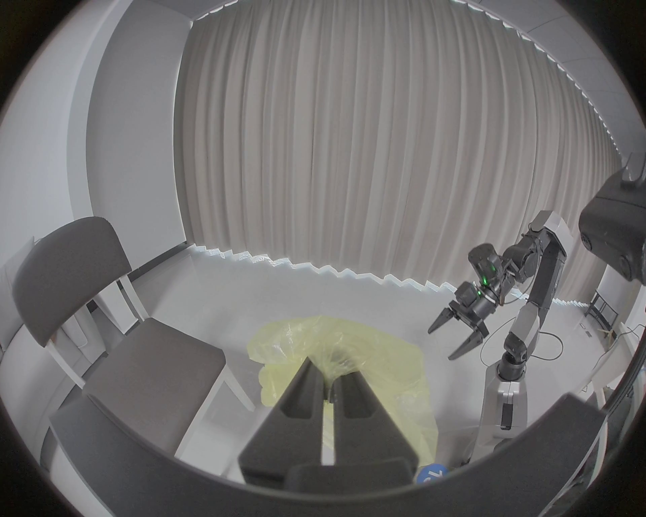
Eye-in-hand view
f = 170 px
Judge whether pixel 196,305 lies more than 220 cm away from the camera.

no

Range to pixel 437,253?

129.1 cm

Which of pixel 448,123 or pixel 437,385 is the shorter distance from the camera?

pixel 437,385

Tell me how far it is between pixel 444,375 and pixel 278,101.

213.6 cm

